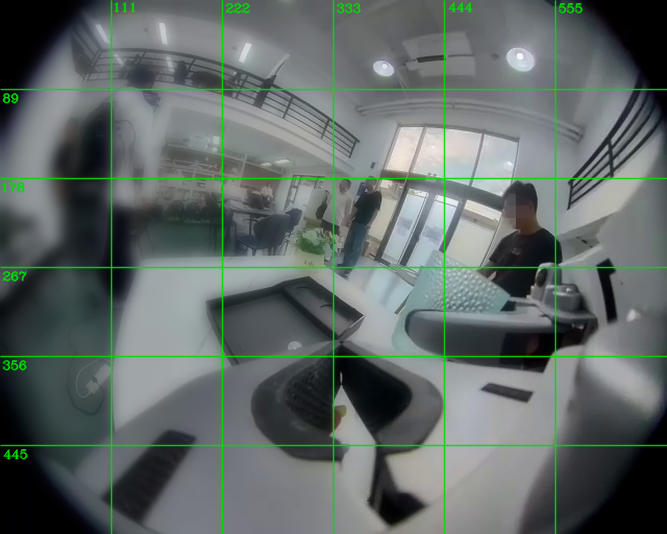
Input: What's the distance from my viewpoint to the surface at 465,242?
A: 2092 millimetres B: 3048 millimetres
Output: B
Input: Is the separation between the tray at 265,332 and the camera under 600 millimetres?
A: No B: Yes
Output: B
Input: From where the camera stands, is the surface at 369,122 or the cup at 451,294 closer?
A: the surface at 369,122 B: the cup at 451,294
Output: B
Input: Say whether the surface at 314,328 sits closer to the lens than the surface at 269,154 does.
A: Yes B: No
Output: A
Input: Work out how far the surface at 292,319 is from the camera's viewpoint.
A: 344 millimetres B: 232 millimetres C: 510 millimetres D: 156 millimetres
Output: A
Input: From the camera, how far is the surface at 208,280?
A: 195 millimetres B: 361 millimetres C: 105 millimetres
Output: B
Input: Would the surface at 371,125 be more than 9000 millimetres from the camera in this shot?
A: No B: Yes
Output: A
